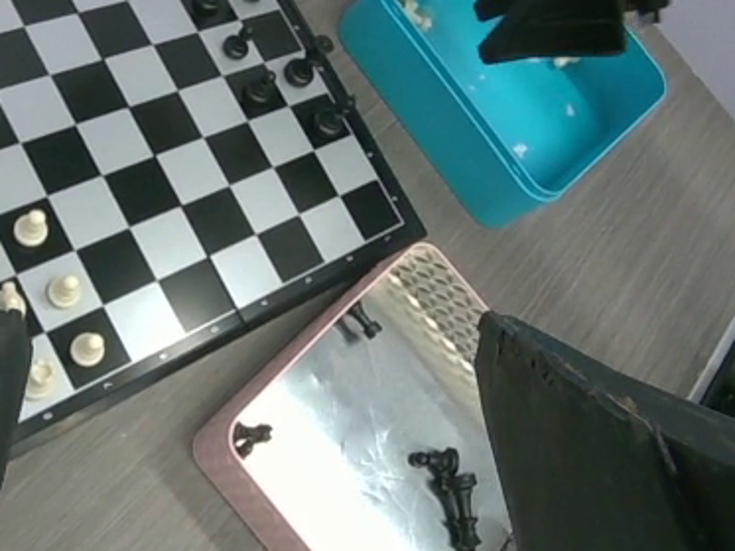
In a straight line, is the board at 79,91 within 19 cm of where the gripper's fingertips are?
=> no
State whether the board at 79,91 lies to the right or left of the pink tray at 330,494 as seen in the image.
=> left
With respect to the picture, does the board at 79,91 head down or up to reach the pink tray at 330,494?
=> down
